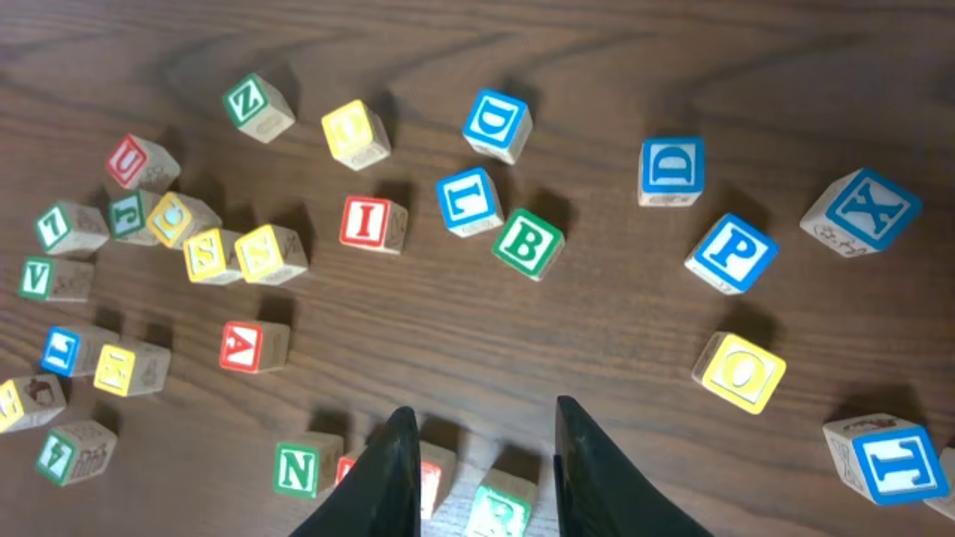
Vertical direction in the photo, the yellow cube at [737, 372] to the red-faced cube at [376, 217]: up.
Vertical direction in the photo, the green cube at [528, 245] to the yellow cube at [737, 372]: down.
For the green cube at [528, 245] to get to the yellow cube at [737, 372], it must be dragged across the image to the right.
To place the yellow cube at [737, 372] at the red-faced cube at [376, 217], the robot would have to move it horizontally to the left in the image.
